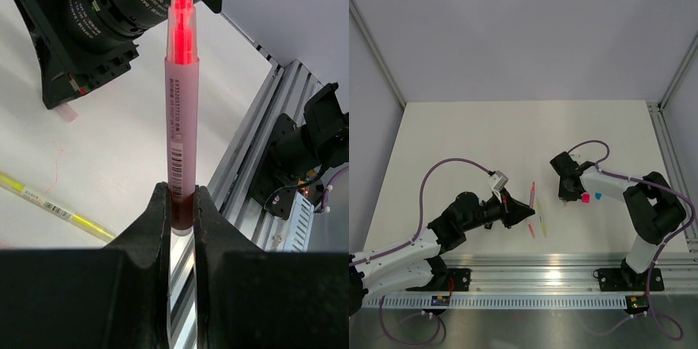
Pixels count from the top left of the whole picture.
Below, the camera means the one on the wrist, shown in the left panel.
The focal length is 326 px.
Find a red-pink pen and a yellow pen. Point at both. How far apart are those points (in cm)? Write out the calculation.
Red-pink pen: at (180, 99), depth ~ 10.5 cm
Yellow pen: at (41, 200), depth ~ 28.3 cm
Offset in the image plane ~ 14.1 cm
Depth offset = 28.3 - 10.5 = 17.8 cm
Straight-line distance = sqrt(offset in the image plane**2 + depth offset**2) = sqrt(14.1**2 + 17.8**2) = 22.7 cm
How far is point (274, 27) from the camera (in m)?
0.695
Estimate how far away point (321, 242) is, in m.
0.478
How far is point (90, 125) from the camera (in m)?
0.352
